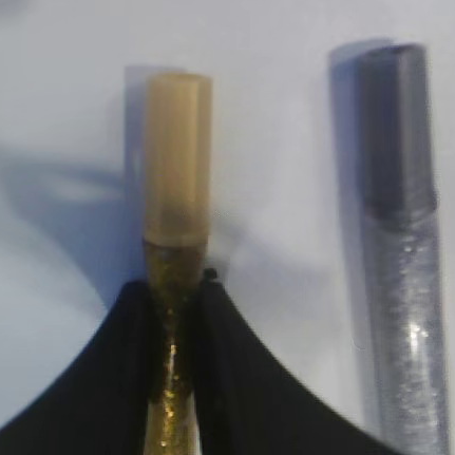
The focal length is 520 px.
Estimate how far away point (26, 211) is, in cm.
11.0
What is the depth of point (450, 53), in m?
0.10
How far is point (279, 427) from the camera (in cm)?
6.7
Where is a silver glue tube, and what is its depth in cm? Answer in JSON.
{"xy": [398, 186], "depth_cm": 11.1}
